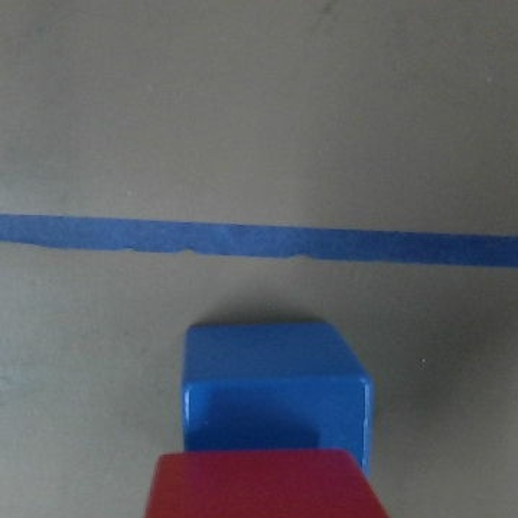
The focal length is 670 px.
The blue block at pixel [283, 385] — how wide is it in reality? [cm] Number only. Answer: 4.8
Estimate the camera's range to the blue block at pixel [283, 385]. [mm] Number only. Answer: 171
